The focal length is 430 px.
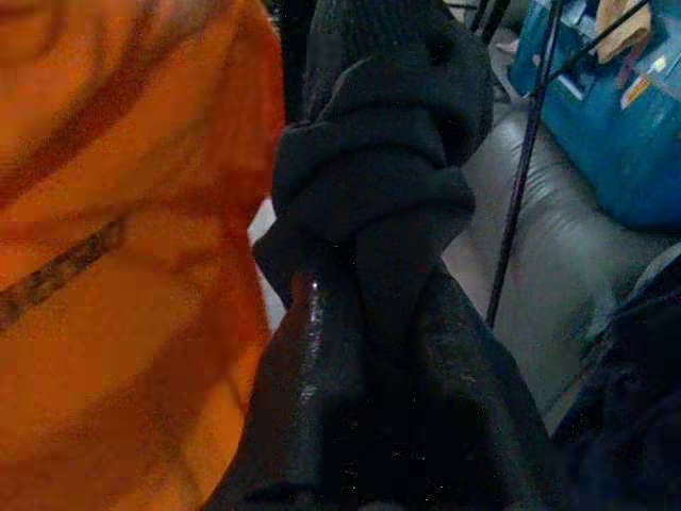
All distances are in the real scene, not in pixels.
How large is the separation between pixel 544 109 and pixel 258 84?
0.657 m

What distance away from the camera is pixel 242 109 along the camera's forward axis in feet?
1.034

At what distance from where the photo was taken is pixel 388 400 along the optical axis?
0.068 metres

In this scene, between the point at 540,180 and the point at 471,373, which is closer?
the point at 471,373

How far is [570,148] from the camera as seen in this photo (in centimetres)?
71.6

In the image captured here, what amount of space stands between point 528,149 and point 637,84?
170 millimetres

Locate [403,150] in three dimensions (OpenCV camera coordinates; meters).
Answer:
(0.011, -0.018, 0.078)

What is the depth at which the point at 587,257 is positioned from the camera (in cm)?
59.2

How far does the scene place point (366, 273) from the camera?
73mm

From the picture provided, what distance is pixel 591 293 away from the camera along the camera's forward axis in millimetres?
580

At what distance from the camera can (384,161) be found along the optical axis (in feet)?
0.250

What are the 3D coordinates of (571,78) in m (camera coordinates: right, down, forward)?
(0.383, -0.285, 0.714)

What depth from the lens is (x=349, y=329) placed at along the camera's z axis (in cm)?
6.6

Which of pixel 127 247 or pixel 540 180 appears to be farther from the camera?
pixel 540 180

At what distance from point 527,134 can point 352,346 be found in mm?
741

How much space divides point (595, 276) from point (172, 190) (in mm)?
546

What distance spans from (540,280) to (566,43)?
0.416m

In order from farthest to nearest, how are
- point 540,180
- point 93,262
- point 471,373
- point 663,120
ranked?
point 540,180 → point 663,120 → point 93,262 → point 471,373

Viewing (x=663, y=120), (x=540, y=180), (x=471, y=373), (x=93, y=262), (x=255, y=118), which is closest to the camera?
(x=471, y=373)

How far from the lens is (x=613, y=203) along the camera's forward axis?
0.607 m

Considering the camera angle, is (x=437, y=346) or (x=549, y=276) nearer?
(x=437, y=346)

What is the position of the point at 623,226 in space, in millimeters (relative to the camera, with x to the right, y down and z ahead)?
(392, -34, 599)

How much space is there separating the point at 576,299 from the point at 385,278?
0.622 metres
